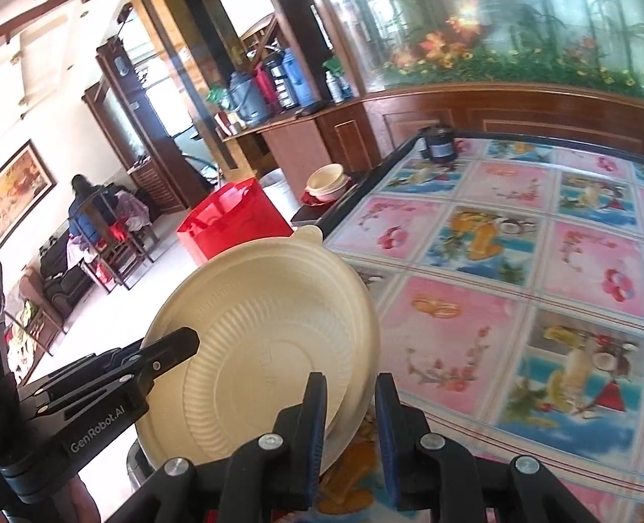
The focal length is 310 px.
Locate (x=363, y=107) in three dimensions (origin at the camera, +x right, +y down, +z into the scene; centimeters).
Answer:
(17.9, -73.4, 135.8)

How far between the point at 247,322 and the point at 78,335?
11.689ft

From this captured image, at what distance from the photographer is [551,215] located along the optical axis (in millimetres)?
325

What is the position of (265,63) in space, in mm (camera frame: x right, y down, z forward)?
(-353, -1180, 1579)

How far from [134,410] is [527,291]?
1.076 ft

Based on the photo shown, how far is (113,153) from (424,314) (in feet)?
17.232

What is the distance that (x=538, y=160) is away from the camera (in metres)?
0.426

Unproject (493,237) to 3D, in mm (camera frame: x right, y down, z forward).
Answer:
(205, -34, 339)

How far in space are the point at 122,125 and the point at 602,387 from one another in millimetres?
5127

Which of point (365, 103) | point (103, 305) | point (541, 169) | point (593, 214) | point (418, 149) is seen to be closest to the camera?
point (593, 214)

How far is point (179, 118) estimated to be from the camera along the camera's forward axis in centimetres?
374.3

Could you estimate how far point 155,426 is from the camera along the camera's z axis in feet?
0.451

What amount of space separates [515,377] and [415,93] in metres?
1.271

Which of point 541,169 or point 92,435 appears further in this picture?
point 541,169

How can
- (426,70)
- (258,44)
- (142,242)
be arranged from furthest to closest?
(142,242) → (258,44) → (426,70)

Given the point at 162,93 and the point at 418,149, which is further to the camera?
the point at 162,93

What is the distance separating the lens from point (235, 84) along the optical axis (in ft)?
5.071

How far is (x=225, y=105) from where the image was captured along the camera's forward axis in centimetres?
168.5

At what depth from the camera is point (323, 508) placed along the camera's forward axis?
0.624 ft

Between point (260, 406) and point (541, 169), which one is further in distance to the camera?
point (541, 169)

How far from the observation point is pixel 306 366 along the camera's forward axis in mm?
167

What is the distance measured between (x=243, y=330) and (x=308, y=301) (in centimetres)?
4.7

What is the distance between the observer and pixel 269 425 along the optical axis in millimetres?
155
